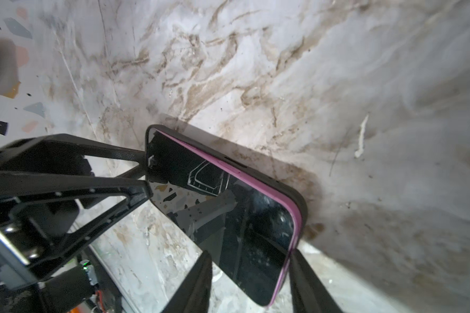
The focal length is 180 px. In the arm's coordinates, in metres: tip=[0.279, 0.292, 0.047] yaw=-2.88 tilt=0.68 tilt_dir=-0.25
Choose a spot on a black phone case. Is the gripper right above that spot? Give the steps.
Black phone case: at (287, 190)
Going straight down, the gripper lands at: (259, 248)
Gap right in the image ≈ 0.012 m
Gap up in the image ≈ 0.033 m
Image right, in the arm's axes = (cos(yaw), sin(yaw)) = (cos(-2.88), sin(-2.88)) = (-0.966, -0.259)
Image up, in the arm's axes = (-sin(yaw), cos(yaw)) = (0.259, -0.966)
Move = gap right * image right + gap up * image up = 0.012 * (-0.966, -0.259) + 0.033 * (0.259, -0.966) = (-0.003, -0.035) m
Target = tip + move = (0.279, 0.292) + (-0.003, -0.035) = (0.276, 0.257) m
Distance to move = sqrt((-0.003)^2 + (-0.035)^2) = 0.035 m
Lined up (within 0.02 m)? 0.035 >= 0.02, so no
